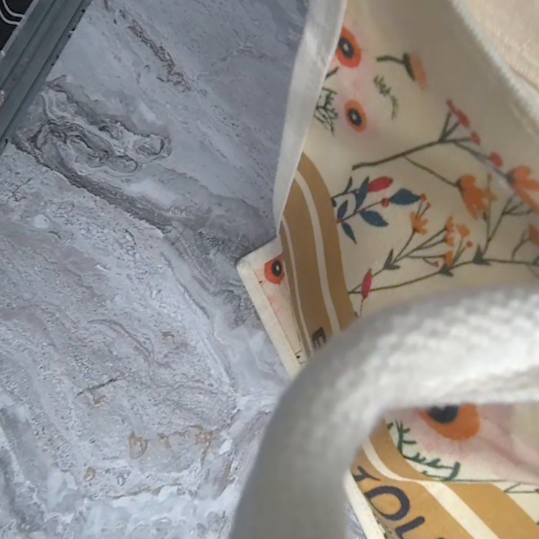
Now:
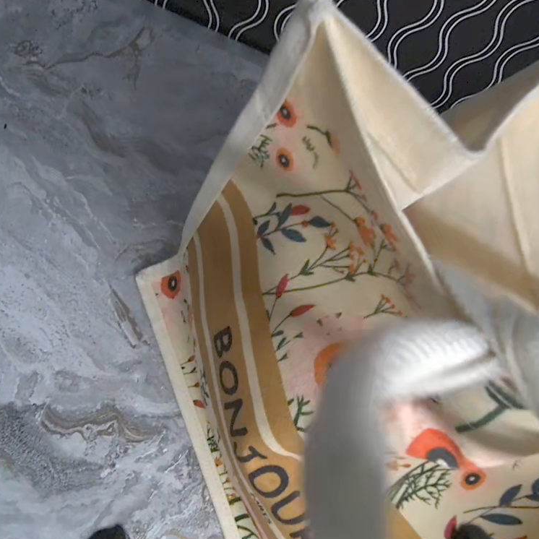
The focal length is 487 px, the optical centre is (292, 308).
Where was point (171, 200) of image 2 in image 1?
hidden
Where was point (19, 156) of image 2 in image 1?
hidden
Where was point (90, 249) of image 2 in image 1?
hidden
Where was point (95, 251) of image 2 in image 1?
hidden
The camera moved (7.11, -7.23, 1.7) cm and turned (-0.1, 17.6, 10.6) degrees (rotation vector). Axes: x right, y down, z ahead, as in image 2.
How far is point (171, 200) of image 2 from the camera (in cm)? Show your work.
In image 1: hidden, so can't triangulate
Depth ≈ 44.0 cm
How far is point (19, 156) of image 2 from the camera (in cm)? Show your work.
In image 1: hidden, so can't triangulate
Depth ≈ 39.3 cm
